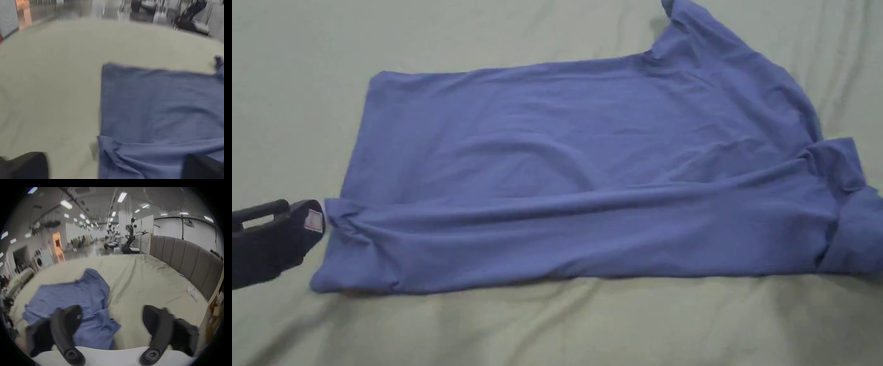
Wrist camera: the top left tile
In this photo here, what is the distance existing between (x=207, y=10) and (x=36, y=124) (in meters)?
4.269

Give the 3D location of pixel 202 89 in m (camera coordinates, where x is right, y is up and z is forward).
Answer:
(0.289, 0.001, 0.387)

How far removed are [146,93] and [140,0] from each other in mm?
4092

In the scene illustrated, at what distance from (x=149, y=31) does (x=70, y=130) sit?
0.769 meters

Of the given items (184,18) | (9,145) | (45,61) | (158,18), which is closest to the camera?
(9,145)

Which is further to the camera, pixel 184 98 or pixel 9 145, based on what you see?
pixel 184 98

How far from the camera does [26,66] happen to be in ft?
1.358

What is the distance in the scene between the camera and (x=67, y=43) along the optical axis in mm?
560

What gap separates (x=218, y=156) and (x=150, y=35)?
2.203 ft

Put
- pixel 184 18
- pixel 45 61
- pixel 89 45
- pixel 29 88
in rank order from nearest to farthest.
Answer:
pixel 29 88 → pixel 45 61 → pixel 89 45 → pixel 184 18

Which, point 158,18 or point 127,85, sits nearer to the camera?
point 127,85

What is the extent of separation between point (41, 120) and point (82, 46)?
0.372 m

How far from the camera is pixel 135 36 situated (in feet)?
2.210

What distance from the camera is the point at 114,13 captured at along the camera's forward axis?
3448mm

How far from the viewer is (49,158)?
0.672ft

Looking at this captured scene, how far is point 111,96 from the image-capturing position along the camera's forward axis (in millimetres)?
333

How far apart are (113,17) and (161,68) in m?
3.012

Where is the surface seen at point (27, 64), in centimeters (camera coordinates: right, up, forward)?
(-29.2, 8.5, 42.1)

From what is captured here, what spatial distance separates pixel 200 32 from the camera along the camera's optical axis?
2190mm

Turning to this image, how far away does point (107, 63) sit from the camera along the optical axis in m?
0.438

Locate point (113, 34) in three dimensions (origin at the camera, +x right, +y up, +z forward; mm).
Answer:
(8, 277, 672)

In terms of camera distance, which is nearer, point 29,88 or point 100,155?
point 100,155

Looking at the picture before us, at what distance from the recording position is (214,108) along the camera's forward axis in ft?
1.061
